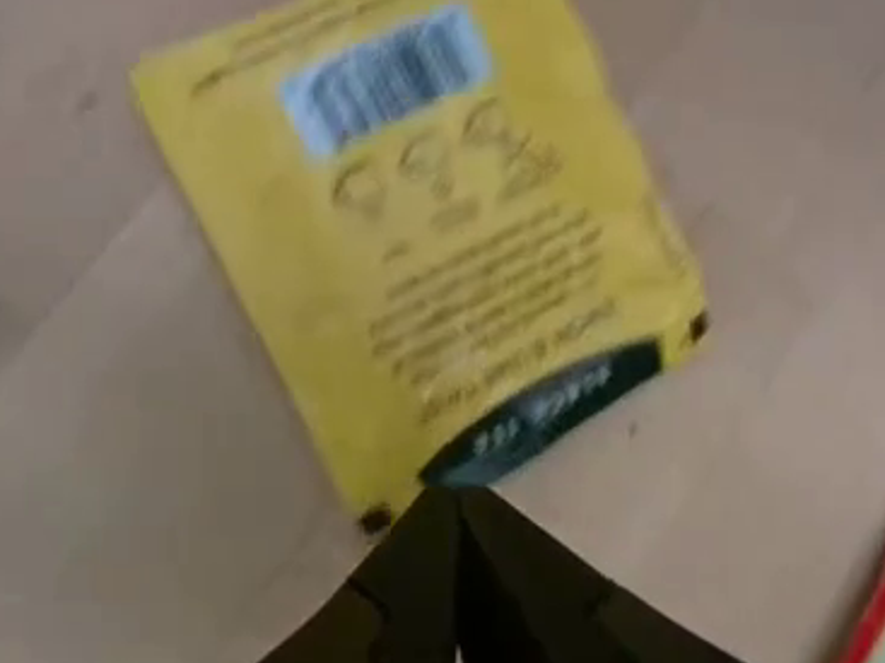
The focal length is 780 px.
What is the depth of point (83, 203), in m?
0.106
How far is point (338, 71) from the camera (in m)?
0.110
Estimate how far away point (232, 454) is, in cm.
11.0
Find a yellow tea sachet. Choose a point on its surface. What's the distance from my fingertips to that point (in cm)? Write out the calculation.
Where the fingertips would meet: at (450, 525), depth ≈ 11.0 cm
Yellow tea sachet: at (420, 261), depth ≈ 11.2 cm
Ahead = object depth - fingertip depth = 11.2 - 11.0 = 0.2 cm
Right of the fingertips ≈ -0.4 cm
Down from the fingertips ≈ -3.7 cm
Total distance = √(ahead² + right² + down²) = √(0.2² + (-0.4)² + (-3.7)²) = 3.7 cm
